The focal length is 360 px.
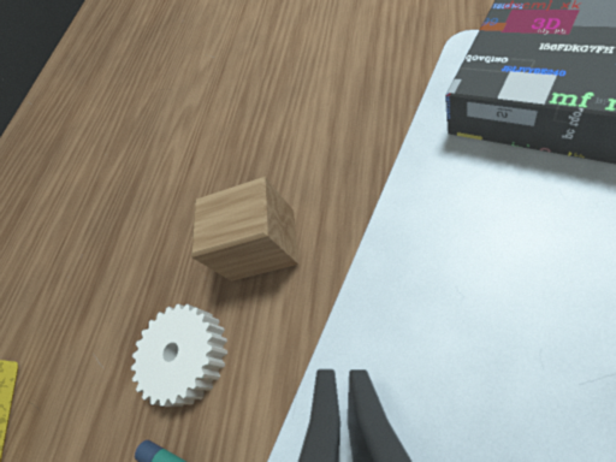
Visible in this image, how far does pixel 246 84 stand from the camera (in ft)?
0.729

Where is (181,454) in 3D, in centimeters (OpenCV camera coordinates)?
(-4.8, 8.4, 13.6)

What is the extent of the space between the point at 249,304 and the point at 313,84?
0.125 meters

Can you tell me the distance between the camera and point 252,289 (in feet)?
0.512

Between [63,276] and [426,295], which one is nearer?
[426,295]

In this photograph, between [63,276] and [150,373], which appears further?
[63,276]

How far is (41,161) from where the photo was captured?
27.5 centimetres

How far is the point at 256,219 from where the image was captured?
131 millimetres

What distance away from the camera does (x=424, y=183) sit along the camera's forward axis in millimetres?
147

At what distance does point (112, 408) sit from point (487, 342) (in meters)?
0.154

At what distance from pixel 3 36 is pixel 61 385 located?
0.562m

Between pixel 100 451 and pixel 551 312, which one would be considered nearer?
pixel 551 312

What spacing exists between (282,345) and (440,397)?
0.059 meters

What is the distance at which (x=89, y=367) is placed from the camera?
0.170m

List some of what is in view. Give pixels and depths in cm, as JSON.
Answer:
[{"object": "gear", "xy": [190, 360], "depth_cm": 13.9}, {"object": "block", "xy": [244, 231], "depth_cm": 13.1}]

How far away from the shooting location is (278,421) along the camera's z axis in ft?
0.420

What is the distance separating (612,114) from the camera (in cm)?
10.7

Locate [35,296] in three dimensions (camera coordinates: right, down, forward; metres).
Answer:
(-0.158, 0.038, 0.208)
